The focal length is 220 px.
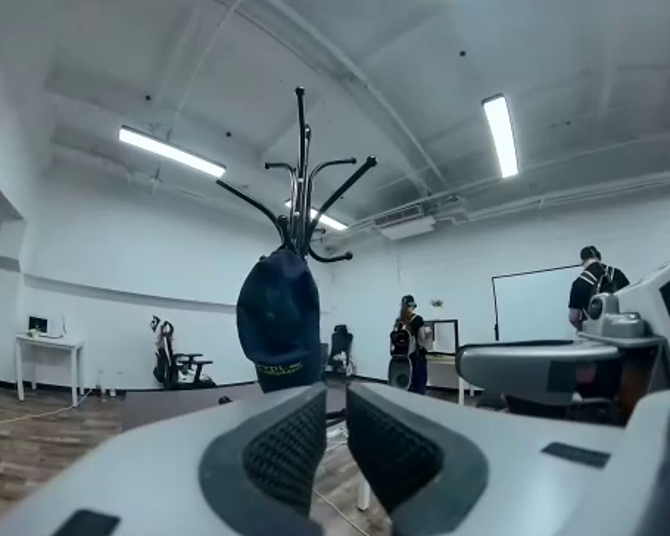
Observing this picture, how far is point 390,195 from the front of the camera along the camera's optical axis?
356.7cm

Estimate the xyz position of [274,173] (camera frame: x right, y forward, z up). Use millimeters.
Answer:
(-865, 2999, 1369)

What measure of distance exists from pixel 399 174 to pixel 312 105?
5.401ft

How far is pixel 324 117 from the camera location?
2245mm

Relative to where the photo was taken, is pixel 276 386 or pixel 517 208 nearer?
pixel 276 386

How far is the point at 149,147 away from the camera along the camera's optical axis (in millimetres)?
1656

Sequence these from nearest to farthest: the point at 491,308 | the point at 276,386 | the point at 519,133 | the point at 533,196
the point at 276,386, the point at 519,133, the point at 533,196, the point at 491,308

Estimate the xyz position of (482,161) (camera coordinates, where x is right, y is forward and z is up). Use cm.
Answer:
(210.3, 267.2, 153.9)

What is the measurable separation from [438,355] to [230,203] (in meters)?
3.738

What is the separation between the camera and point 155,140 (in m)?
1.600

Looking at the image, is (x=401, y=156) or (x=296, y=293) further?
(x=401, y=156)

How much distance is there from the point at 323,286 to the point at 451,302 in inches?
99.57

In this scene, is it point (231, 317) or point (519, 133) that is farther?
point (231, 317)

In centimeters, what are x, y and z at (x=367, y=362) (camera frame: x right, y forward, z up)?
(62.1, 402.8, -182.3)

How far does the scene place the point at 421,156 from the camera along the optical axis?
8.936 feet

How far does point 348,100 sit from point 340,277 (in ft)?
11.181

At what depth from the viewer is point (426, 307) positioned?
139.20 inches

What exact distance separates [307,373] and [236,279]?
361.8 centimetres

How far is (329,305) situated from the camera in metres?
4.726

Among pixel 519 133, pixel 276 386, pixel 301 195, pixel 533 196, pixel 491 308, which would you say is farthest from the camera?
pixel 491 308

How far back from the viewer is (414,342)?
2.573 m

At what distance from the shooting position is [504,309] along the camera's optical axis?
2136 millimetres

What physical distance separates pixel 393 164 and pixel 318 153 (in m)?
1.063
